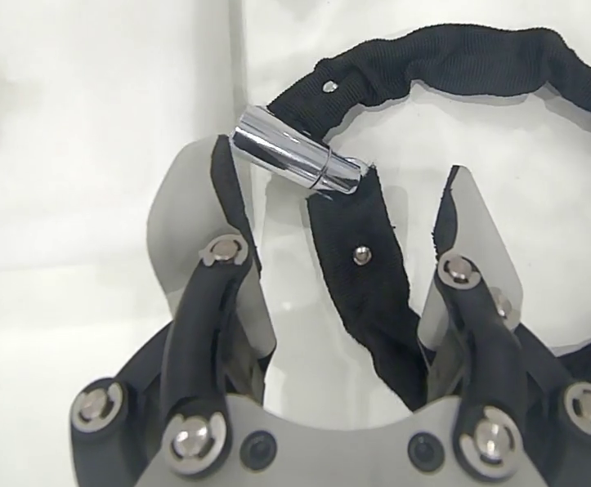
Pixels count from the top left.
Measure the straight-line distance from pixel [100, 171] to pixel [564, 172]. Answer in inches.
7.2 inches
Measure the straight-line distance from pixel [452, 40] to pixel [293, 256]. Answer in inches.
4.5 inches
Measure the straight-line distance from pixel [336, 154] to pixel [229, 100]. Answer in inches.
2.3 inches
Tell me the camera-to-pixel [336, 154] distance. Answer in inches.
5.5 inches
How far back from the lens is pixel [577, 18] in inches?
5.9 inches
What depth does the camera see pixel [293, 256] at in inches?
6.7 inches
